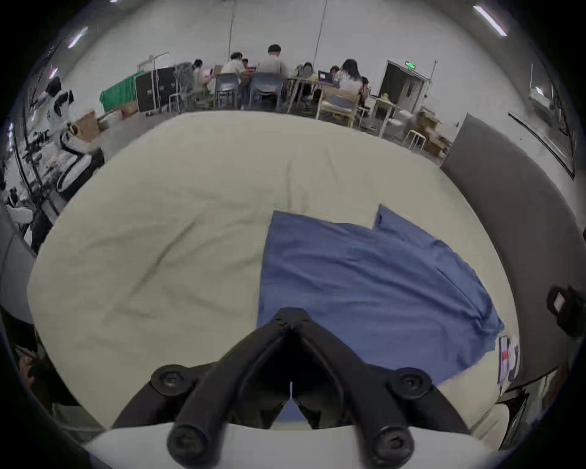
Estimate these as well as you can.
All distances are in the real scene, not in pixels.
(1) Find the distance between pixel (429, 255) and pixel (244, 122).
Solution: 98 centimeters
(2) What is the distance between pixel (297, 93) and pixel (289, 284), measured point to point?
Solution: 405 centimeters
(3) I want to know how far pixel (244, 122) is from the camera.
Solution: 77 centimeters
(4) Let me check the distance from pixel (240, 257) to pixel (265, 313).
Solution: 11 centimeters
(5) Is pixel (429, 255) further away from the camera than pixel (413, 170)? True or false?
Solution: False
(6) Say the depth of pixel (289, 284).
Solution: 28 centimeters
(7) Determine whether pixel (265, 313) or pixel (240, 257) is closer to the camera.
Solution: Pixel (265, 313)
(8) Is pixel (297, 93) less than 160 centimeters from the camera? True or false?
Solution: False
